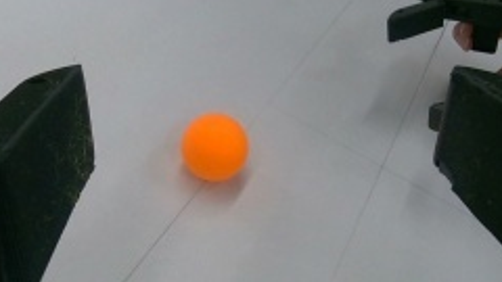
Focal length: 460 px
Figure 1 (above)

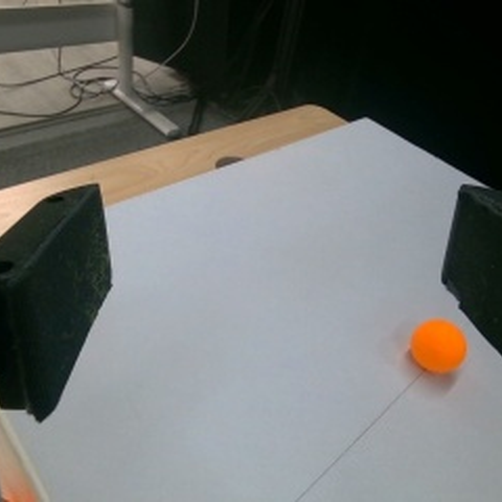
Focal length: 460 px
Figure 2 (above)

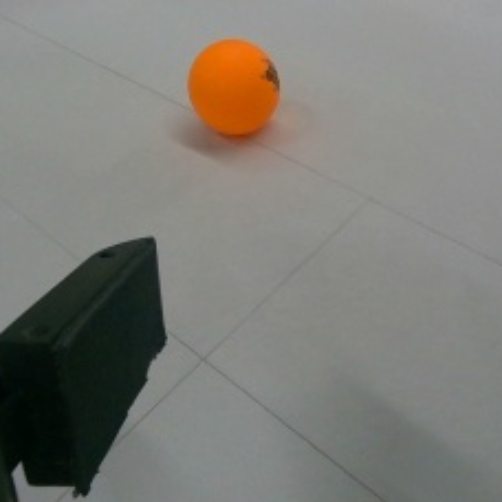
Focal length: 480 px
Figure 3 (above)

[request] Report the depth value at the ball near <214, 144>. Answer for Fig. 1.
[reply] around 25.5 cm
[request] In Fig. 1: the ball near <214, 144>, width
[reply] around 4.1 cm
